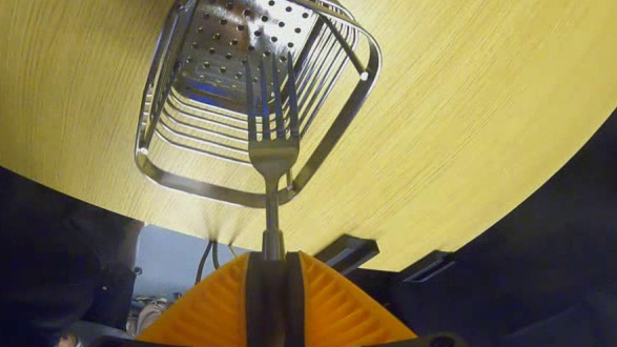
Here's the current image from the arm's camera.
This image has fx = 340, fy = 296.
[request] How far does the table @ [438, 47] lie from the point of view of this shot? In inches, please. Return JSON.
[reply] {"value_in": 8.4}
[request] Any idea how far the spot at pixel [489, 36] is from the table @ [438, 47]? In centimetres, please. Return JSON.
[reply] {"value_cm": 4.5}
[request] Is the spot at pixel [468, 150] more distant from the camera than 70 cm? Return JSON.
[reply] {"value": false}
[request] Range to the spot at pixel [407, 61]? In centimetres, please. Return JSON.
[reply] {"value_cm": 21.8}
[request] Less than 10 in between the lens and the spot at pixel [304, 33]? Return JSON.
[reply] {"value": true}
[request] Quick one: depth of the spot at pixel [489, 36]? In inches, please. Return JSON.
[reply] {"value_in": 8.3}
